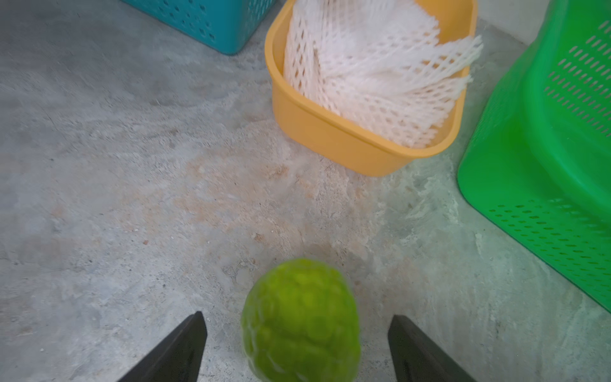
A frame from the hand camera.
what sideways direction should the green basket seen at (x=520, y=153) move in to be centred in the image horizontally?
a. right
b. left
b

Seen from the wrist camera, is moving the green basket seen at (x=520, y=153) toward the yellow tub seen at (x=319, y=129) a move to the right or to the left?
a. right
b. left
b

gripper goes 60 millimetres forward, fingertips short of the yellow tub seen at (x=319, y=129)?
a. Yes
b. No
a

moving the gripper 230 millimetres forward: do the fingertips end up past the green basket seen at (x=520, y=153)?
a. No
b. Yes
b

